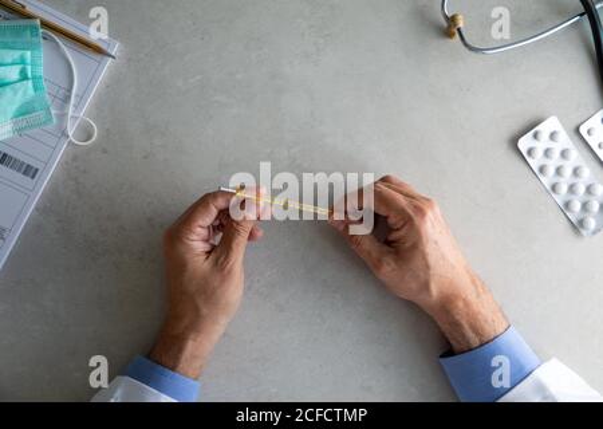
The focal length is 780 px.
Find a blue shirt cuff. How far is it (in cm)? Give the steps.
Position in the image: (491, 368)
Opposite edges: (450, 382), (532, 351)
Size in pixels = sqrt((532 - 450)**2 + (382 - 351)**2) = 88 px
Actual size ~ 7.9 cm
Distance = focal length * actual size / size in pixels = 780 * 7.9 / 88 = 70.0 cm
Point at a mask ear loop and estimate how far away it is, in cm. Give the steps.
Position in the image: (73, 98)
Opposite edges: (52, 34), (85, 145)
Size in pixels = sqrt((85 - 52)**2 + (145 - 34)**2) = 116 px
Actual size ~ 11.0 cm
Distance = focal length * actual size / size in pixels = 780 * 11.0 / 116 = 74.0 cm
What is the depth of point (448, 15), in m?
0.76
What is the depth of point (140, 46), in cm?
75.2
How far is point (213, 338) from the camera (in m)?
0.71
